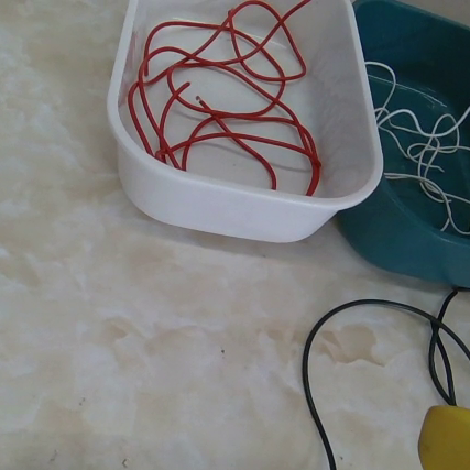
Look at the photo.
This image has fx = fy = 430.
For alignment with the teal plastic tub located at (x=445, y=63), is a left correction of the hand required? (Y/N) -> N
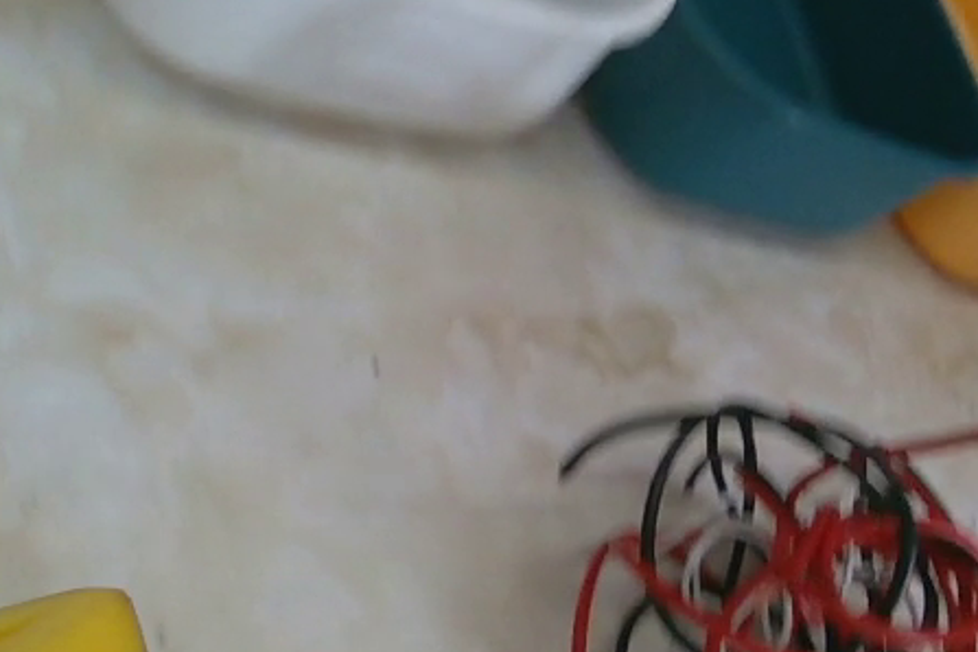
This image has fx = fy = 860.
For alignment with the teal bin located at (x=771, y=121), is a left correction of the hand required? (Y/N) -> N
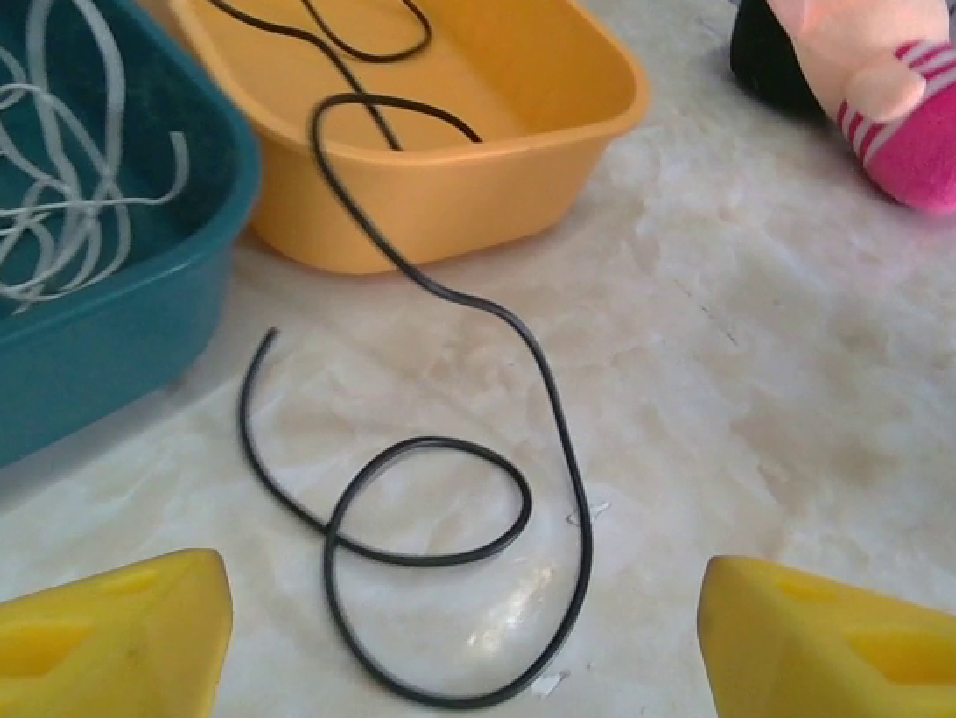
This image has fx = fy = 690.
For alignment with the teal bin located at (x=6, y=382), is a left correction of the hand required? (Y/N) -> Y
